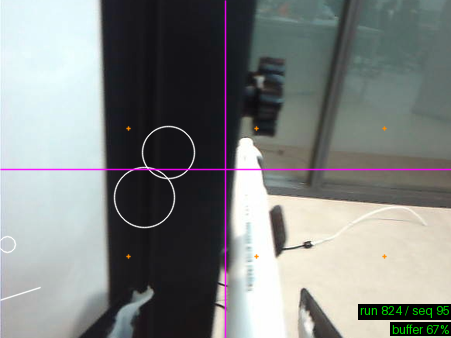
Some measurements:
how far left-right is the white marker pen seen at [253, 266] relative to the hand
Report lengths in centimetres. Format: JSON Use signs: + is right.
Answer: {"right_cm": 0.9}
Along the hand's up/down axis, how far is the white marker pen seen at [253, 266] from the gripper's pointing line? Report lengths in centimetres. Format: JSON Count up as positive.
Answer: {"up_cm": 0.5}
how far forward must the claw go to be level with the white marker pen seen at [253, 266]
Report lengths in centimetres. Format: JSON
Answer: {"value_cm": 0.5}
